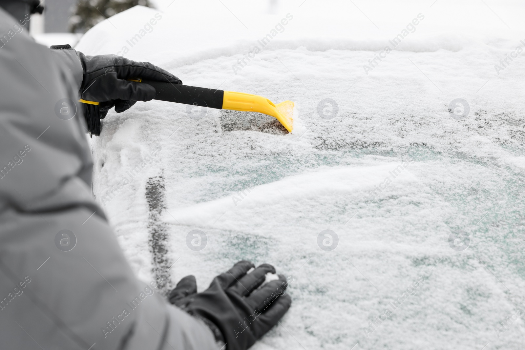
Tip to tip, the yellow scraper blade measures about 127 millimeters.
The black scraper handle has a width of 32 millimeters.
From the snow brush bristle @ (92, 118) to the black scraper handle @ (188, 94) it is 172 millimeters.
